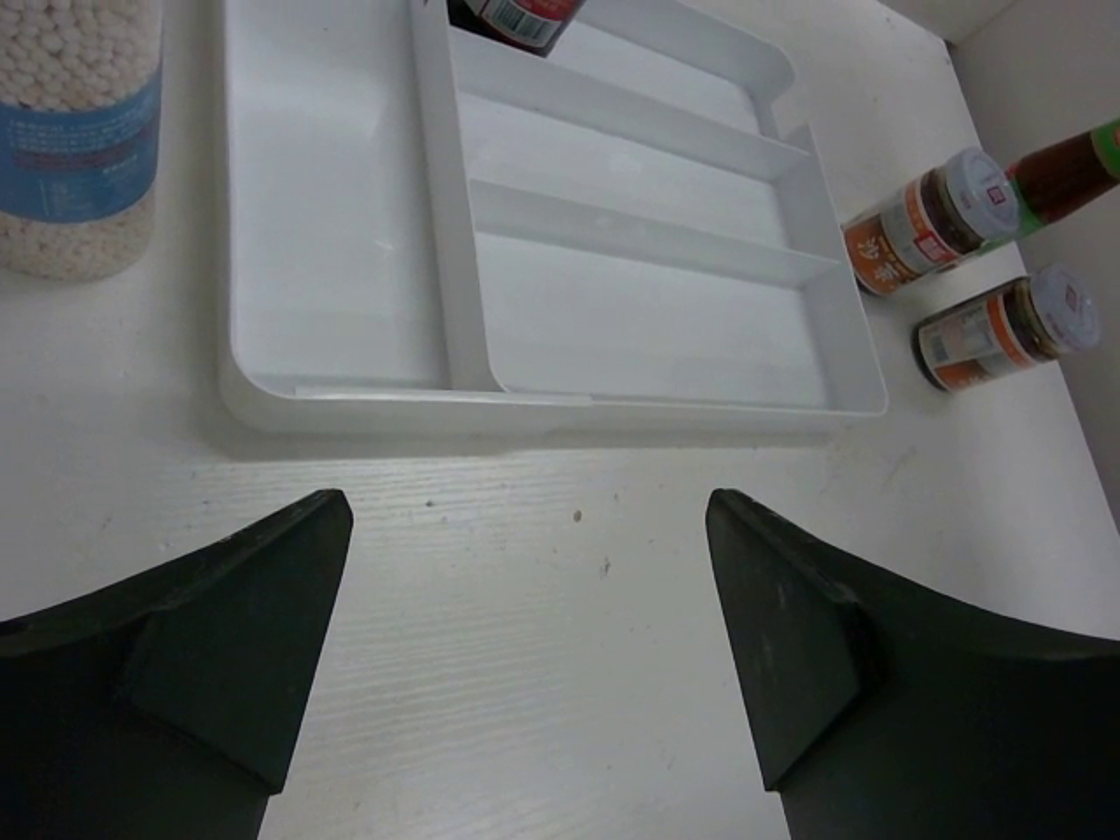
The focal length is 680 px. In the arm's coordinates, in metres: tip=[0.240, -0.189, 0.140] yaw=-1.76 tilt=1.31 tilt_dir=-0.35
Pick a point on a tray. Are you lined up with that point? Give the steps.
Tray: pixel (639, 272)
Where the gripper would land if it went straight down: (354, 587)
Offset right in the image ≈ 0.135 m
Offset up in the image ≈ 0.181 m
Image right, in the arm's axes = (cos(yaw), sin(yaw)) = (cos(-1.76), sin(-1.76)) = (-0.188, -0.982)
Image up, in the arm's axes = (-sin(yaw), cos(yaw)) = (0.982, -0.188)
Move = offset right · image right + offset up · image up = 0.135 · (-0.188, -0.982) + 0.181 · (0.982, -0.188) = (0.152, -0.167) m
Goal = tip + move = (0.240, -0.189) + (0.152, -0.167) = (0.392, -0.356) m
Distance to move = √(0.152² + (-0.167)²) = 0.226 m
Lined up (within 0.02 m)? 0.226 ≥ 0.02, so no
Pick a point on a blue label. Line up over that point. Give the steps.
Blue label: pixel (72, 167)
Where the gripper would land if it went straight down: (354, 587)
Offset right in the image ≈ -0.106 m
Offset up in the image ≈ 0.092 m
Image right, in the arm's axes = (cos(yaw), sin(yaw)) = (cos(-1.76), sin(-1.76)) = (-0.188, -0.982)
Image up, in the arm's axes = (-sin(yaw), cos(yaw)) = (0.982, -0.188)
Move = offset right · image right + offset up · image up = -0.106 · (-0.188, -0.982) + 0.092 · (0.982, -0.188) = (0.110, 0.087) m
Goal = tip + move = (0.240, -0.189) + (0.110, 0.087) = (0.350, -0.102) m
Distance to move = √(0.110² + 0.087²) = 0.140 m
Lined up to begin with (within 0.02 m)? 0.140 ≥ 0.02, so no
